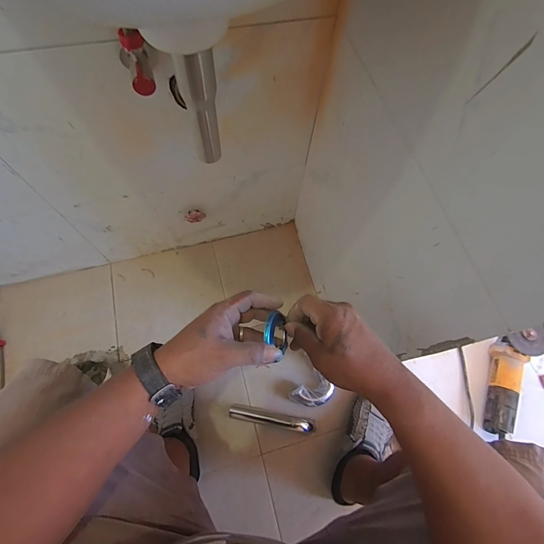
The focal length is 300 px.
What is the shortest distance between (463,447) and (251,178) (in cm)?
62.0

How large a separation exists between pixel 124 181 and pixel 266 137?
305 mm

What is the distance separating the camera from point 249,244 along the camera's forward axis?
0.92 m

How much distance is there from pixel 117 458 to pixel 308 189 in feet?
2.12

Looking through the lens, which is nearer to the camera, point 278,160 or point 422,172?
point 422,172

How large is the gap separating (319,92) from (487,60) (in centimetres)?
36.5

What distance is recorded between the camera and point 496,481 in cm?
24.7

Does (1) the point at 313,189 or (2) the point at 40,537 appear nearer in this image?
(2) the point at 40,537

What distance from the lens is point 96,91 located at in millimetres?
458

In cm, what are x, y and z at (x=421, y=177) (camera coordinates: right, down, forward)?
(16.7, -10.5, 33.8)

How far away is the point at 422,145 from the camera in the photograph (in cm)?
32.4

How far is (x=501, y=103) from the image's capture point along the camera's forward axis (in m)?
0.24

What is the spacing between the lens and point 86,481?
0.885 ft

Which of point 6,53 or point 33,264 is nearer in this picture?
point 6,53

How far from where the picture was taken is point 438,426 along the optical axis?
0.878ft

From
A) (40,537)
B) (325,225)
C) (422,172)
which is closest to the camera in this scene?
(40,537)

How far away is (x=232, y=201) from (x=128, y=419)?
0.58 metres

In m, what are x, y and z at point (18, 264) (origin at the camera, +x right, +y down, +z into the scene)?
(-0.655, -0.019, 0.781)

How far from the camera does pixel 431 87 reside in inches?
11.66

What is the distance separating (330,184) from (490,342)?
1.944 feet

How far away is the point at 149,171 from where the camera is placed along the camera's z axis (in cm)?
61.3

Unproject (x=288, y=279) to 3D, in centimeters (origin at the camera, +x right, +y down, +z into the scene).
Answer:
(5.0, 2.2, 89.9)

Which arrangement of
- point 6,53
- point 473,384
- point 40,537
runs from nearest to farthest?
point 40,537 < point 6,53 < point 473,384
